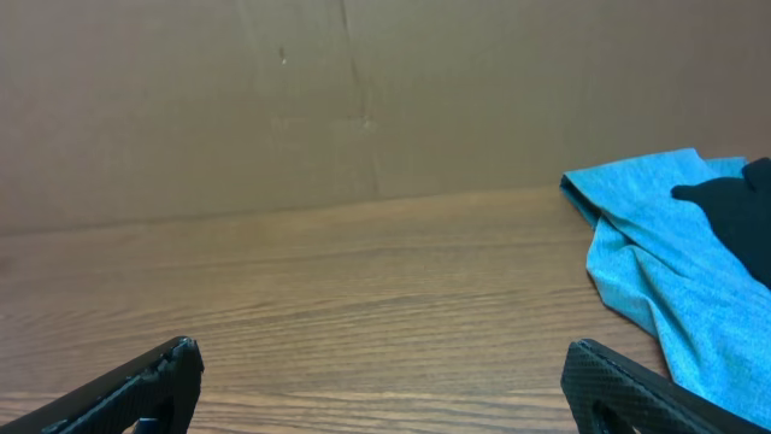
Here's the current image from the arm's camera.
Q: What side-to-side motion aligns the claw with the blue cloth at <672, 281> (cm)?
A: 22.6 right
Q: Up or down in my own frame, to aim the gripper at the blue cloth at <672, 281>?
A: down
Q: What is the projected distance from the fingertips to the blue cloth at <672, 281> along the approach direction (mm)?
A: 184
